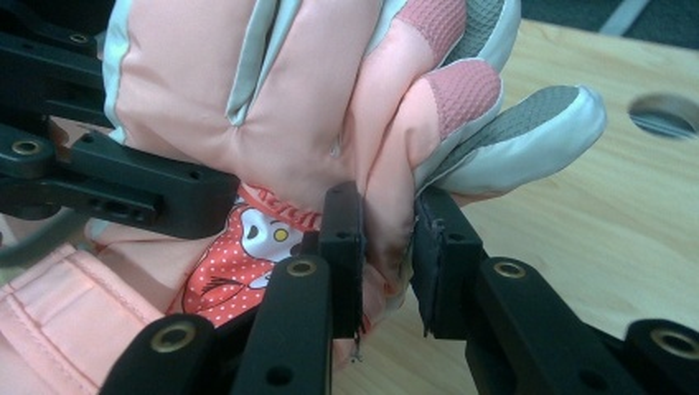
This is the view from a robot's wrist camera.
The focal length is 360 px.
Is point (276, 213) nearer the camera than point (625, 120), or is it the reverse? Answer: Point (276, 213).
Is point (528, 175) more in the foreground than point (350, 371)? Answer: Yes.
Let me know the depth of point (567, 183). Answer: ~0.256 m.
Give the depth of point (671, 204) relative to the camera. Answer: ~0.233 m.
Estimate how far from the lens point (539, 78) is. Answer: ~0.321 m.
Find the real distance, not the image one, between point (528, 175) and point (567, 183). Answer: ~0.201 m.
